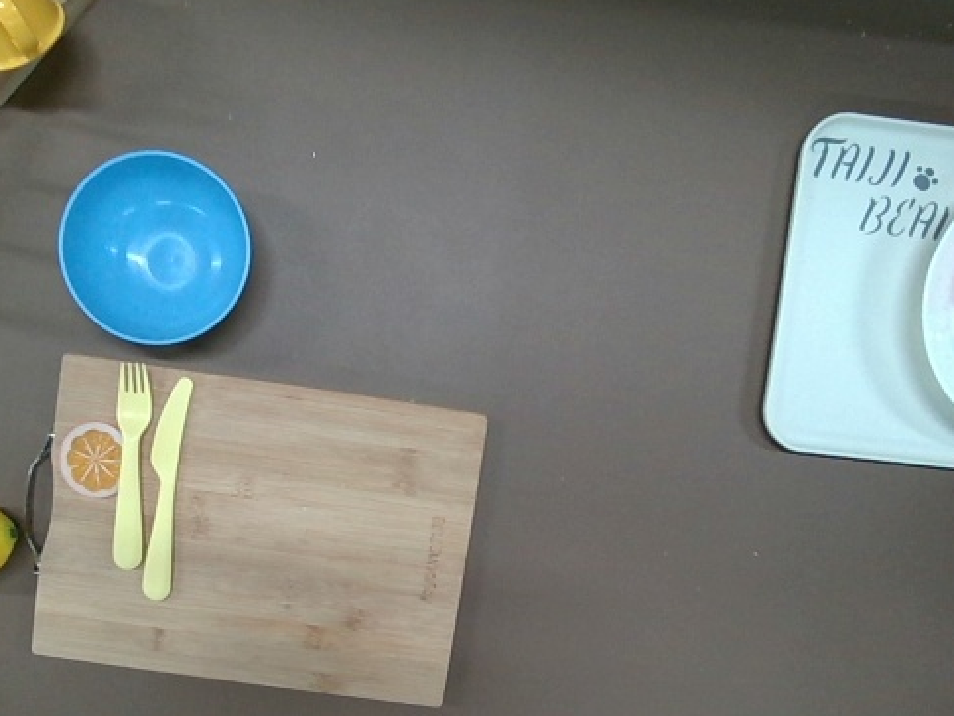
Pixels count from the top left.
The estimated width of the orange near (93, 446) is 4.6 cm.
